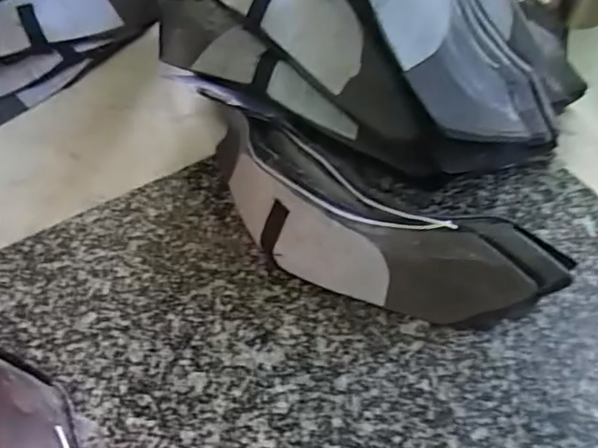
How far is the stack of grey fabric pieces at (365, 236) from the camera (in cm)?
36.4
